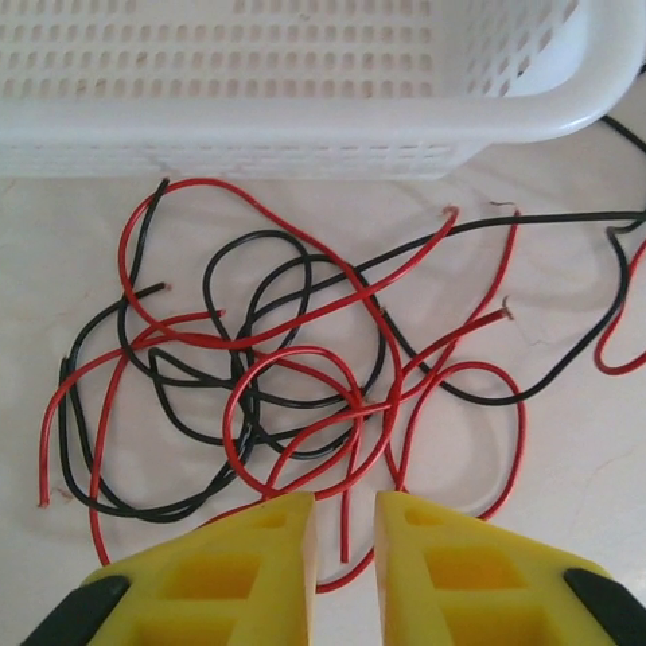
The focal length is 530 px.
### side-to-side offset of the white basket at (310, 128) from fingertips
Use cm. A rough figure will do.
left 1 cm

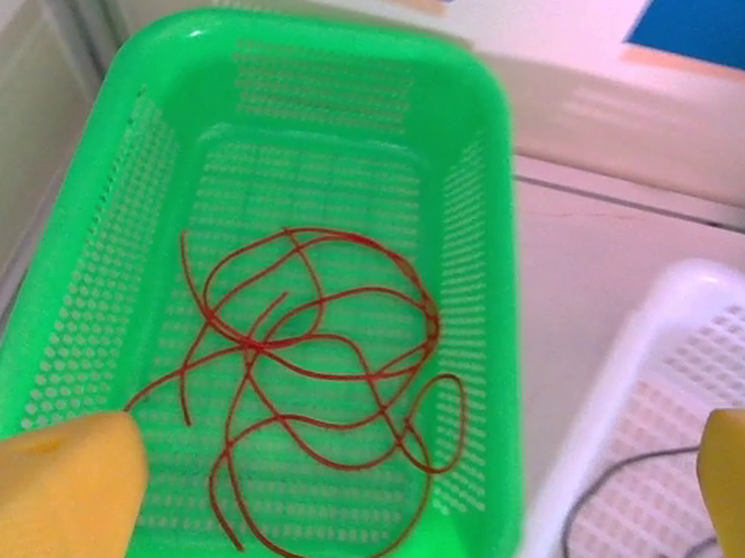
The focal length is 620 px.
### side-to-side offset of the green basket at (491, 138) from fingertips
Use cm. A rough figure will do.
right 5 cm

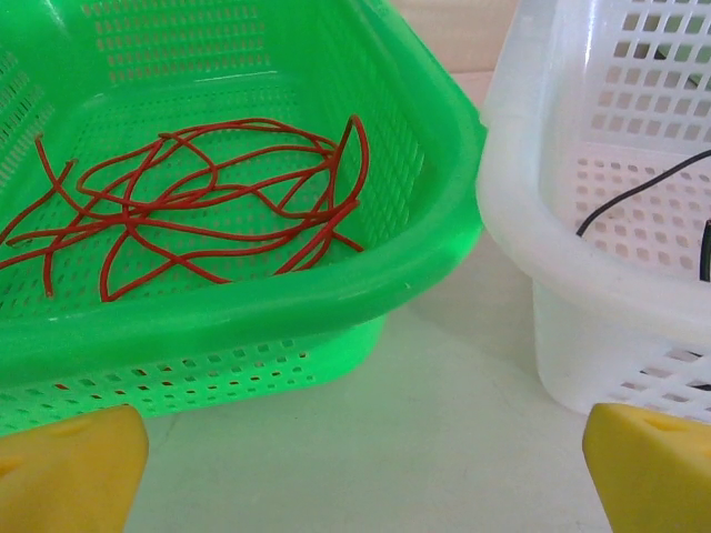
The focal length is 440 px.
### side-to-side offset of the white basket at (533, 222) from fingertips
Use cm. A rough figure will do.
right 3 cm

